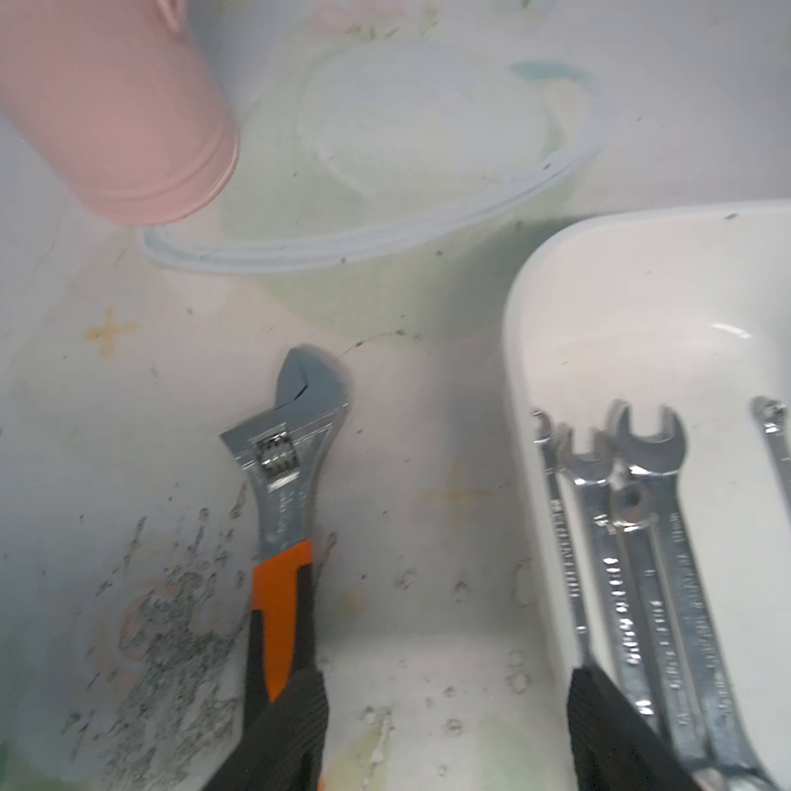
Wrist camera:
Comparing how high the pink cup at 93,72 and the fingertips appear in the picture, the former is higher.
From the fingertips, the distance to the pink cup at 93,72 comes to 234 millimeters.
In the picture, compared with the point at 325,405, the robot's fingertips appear lower.
